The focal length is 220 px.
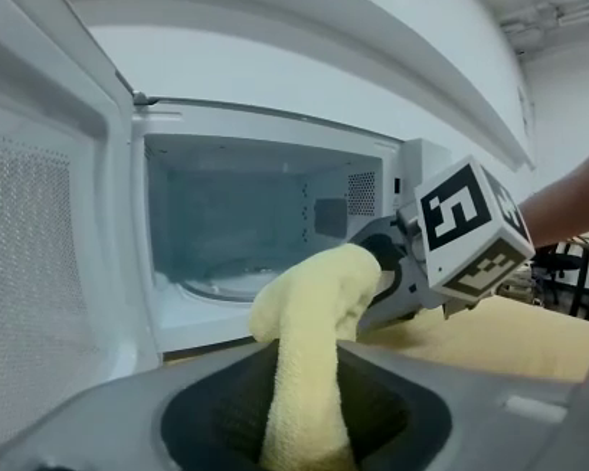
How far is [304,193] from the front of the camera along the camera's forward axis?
0.488m

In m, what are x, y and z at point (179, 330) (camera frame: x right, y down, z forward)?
(-0.112, 0.092, 0.189)

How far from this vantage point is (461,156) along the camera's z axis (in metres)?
0.971

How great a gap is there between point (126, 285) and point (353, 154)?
0.276 m

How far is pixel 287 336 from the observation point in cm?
9.5

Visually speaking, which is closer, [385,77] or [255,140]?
[255,140]

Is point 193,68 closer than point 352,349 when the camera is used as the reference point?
No

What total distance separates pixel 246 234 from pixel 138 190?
32.9 centimetres

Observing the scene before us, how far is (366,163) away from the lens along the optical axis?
1.006ft

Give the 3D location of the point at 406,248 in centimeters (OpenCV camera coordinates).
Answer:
(10.9, 1.3, 19.6)

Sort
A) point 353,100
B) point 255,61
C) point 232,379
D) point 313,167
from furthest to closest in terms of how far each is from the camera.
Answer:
point 353,100 → point 255,61 → point 313,167 → point 232,379

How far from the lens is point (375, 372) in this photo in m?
0.072

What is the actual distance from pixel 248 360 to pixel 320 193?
37.7 cm

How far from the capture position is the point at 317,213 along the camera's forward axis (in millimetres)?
445

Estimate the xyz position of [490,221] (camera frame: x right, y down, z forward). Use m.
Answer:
(0.117, -0.009, 0.103)

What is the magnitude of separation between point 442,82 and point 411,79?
0.674 feet

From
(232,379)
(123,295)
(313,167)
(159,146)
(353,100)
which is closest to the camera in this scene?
(232,379)

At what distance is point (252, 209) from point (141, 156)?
0.330 meters

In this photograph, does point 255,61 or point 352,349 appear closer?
point 352,349

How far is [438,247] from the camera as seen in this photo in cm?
13.7

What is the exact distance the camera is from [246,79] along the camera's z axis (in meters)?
0.461

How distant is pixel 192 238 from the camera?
427mm

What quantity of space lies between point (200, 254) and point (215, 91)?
14.53 inches
